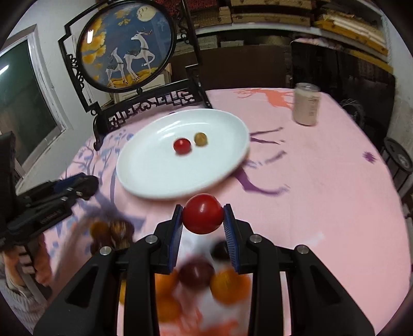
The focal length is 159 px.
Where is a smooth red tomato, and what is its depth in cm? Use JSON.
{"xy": [203, 214], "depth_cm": 10.6}
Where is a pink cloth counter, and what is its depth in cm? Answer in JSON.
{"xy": [322, 185], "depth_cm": 19.1}
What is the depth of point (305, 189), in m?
0.198
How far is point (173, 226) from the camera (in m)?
0.089
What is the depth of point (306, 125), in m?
0.306
